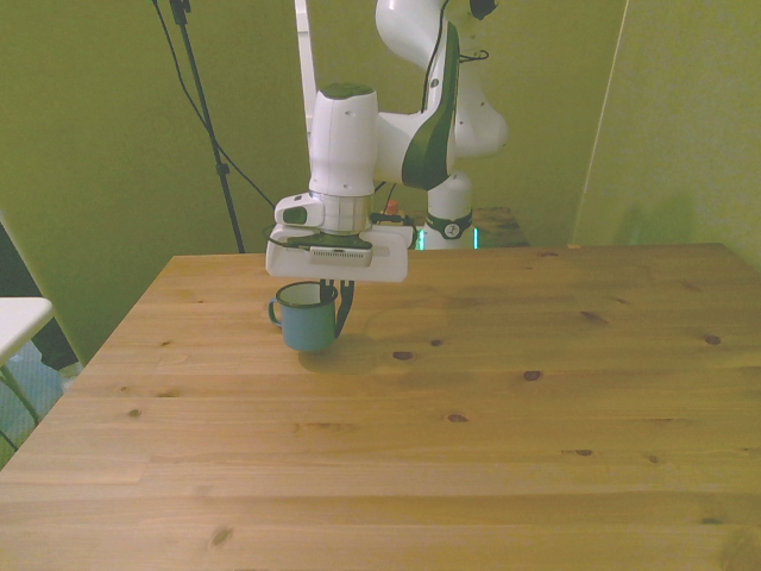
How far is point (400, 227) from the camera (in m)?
0.650
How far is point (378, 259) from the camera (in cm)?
65.1
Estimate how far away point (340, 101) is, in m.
0.549
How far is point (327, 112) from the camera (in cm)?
55.4
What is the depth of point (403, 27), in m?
0.679
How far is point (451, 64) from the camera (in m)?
0.651
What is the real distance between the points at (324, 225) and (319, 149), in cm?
9.5
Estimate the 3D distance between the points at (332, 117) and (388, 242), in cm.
17.9
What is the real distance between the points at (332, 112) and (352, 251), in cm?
18.5
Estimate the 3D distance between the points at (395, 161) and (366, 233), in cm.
10.5
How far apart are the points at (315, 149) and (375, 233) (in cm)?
13.6
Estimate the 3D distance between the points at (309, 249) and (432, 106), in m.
0.258
